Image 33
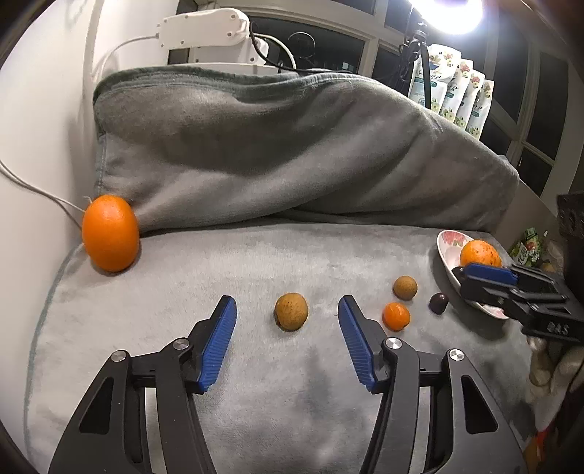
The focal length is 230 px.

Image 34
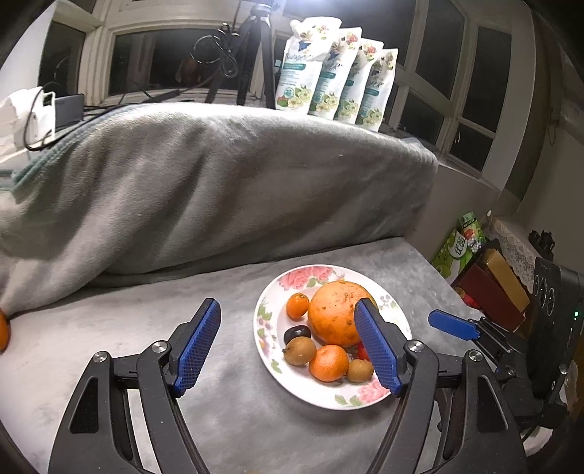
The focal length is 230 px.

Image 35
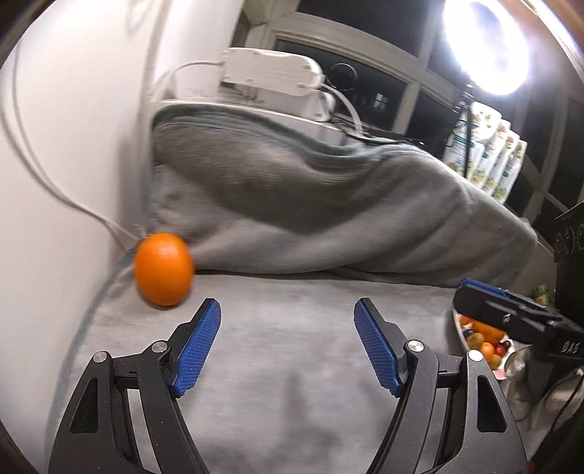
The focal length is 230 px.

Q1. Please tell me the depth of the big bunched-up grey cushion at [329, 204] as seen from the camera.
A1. The camera is 25.1 cm from the big bunched-up grey cushion at [329, 204].

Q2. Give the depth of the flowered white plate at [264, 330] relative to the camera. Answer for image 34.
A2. Somewhere near 20.2 cm.

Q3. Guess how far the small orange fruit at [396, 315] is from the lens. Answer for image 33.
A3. 18.2 cm or so.

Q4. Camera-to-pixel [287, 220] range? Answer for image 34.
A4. 28.5 cm from the camera.

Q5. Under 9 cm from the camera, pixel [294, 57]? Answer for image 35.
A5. Nope

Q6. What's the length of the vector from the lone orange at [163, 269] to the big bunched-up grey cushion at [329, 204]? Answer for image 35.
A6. I'd say 18.7 cm.

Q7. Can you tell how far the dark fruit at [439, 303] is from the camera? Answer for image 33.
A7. Close to 20.1 cm.

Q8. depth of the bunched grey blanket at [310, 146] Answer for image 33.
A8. Approximately 24.3 cm.

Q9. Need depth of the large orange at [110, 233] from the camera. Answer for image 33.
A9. The large orange at [110, 233] sits about 15.5 cm away.

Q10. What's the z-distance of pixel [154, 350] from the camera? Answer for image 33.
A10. 13.5 cm, roughly.

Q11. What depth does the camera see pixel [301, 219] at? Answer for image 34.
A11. Pixel [301, 219] sits about 29.7 cm away.

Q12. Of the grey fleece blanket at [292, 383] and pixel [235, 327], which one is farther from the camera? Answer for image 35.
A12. Farther: pixel [235, 327]

